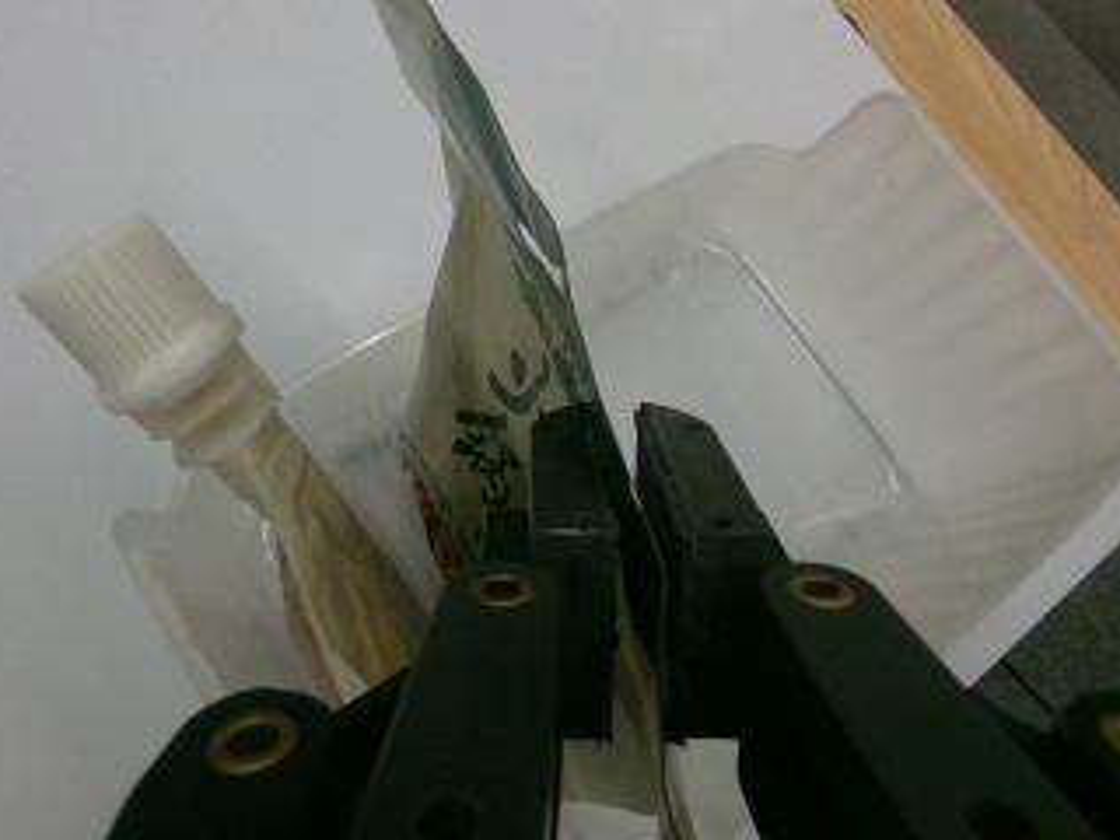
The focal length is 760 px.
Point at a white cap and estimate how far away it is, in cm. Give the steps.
Location: (124, 306)
Opposite edges: (82, 358), (192, 270)
Span in the image = √((192 - 82)² + (358 - 270)²) = 141 px
True span ≈ 1.5 cm
Depth = focal length · true span / span in the image = 760 · 1.5 / 141 = 8.1 cm
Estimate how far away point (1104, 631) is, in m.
1.003
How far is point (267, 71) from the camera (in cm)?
28.5
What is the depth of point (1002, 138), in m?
0.376
